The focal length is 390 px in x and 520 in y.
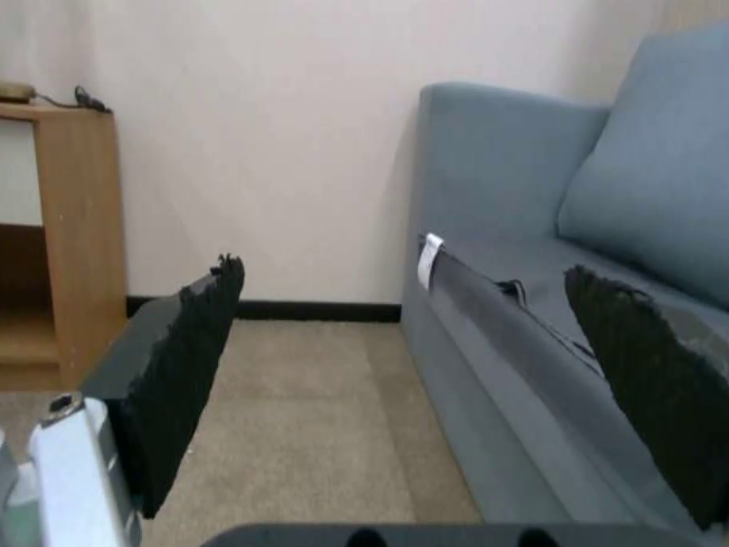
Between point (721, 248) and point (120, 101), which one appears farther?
point (120, 101)

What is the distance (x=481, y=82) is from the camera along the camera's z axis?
3.942 ft

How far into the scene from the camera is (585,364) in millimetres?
454

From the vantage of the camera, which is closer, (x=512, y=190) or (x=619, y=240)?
(x=619, y=240)

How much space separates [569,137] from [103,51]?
4.192 ft

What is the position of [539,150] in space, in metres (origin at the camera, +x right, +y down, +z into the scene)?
(0.497, -0.262, 1.086)

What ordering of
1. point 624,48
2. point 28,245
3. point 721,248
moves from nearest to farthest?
point 721,248
point 28,245
point 624,48

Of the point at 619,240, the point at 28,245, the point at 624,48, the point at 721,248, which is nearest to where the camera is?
the point at 721,248

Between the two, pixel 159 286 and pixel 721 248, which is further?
pixel 159 286

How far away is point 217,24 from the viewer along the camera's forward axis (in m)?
1.05

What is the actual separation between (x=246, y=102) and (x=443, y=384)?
78.6 centimetres

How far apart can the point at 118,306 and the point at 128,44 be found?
52.5 centimetres

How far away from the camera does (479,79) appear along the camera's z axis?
47.23 inches

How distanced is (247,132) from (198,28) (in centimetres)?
23.3

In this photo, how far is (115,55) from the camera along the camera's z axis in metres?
1.01

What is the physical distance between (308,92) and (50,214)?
0.65m

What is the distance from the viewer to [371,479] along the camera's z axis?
728 millimetres

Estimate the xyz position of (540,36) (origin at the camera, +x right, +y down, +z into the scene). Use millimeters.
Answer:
(558, -563, 1205)

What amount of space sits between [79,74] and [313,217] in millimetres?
665

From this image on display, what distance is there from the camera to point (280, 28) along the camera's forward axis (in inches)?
42.32

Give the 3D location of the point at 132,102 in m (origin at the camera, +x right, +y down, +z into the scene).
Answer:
(-0.622, -0.344, 1.042)

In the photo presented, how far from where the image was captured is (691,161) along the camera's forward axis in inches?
29.79

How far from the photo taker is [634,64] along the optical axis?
1.01m
